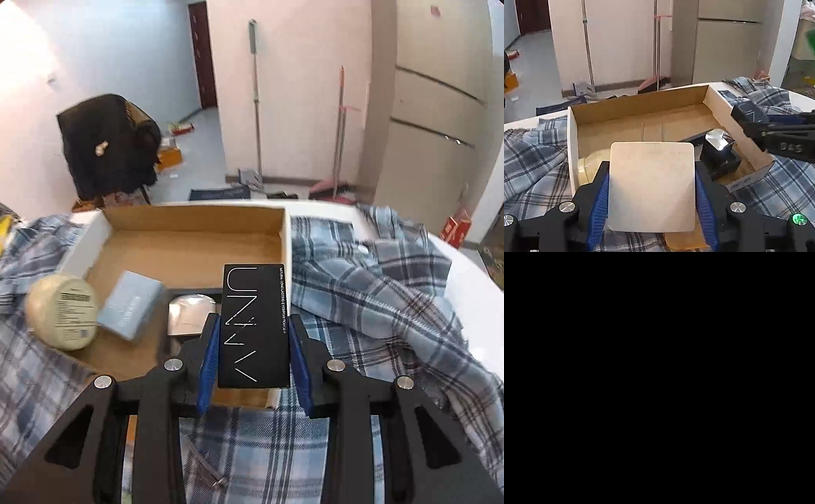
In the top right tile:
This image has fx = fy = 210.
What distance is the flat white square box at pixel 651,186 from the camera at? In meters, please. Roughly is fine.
about 0.11 m
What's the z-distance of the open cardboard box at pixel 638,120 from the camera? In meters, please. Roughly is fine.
about 0.34 m
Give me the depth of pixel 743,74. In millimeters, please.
about 1478 mm
